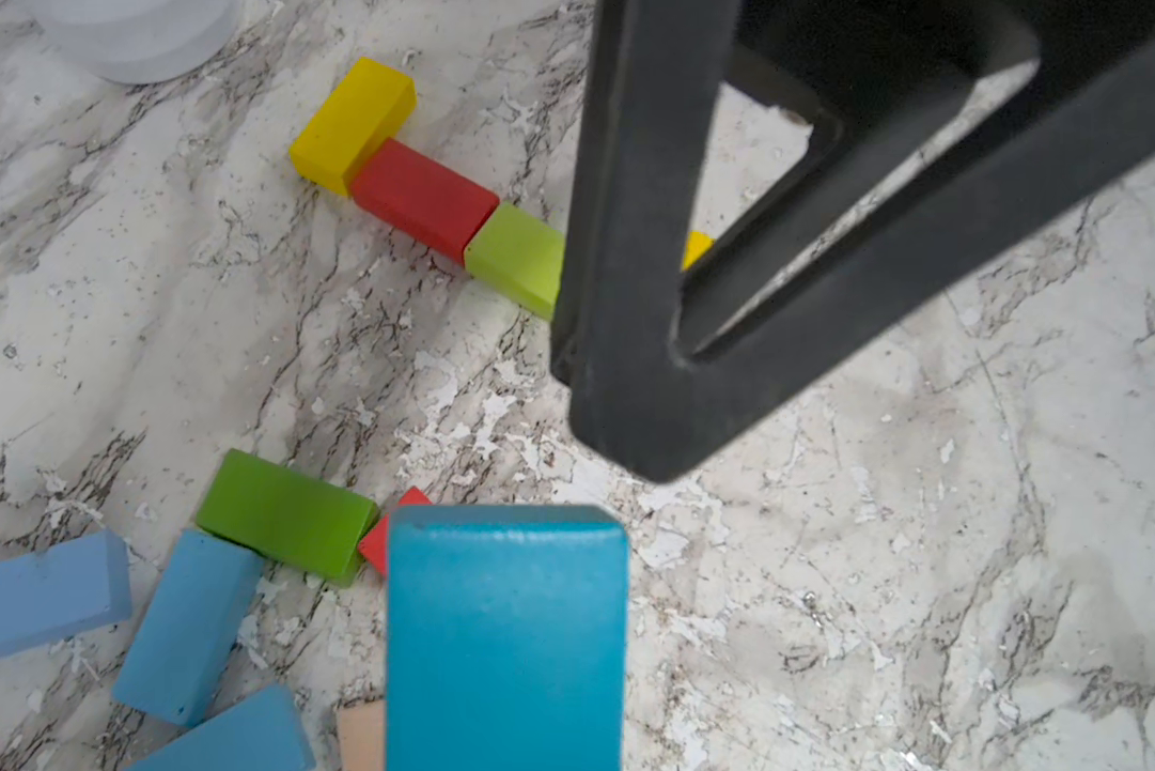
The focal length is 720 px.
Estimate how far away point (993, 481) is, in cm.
27.0
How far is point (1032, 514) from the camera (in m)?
0.265
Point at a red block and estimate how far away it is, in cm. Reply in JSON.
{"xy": [420, 199], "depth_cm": 30.8}
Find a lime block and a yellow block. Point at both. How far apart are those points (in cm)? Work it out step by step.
Lime block: pixel (518, 255), depth: about 29.6 cm
Yellow block: pixel (350, 124), depth: about 32.5 cm
Gap across the image: about 9.7 cm
Depth gap = 32.5 - 29.6 = 2.9 cm
Distance = sqrt(gap across the image^2 + depth gap^2) = sqrt(9.7^2 + 2.9^2) = 10.1 cm
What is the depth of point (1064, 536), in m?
0.262
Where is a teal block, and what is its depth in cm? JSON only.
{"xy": [503, 745], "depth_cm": 8.1}
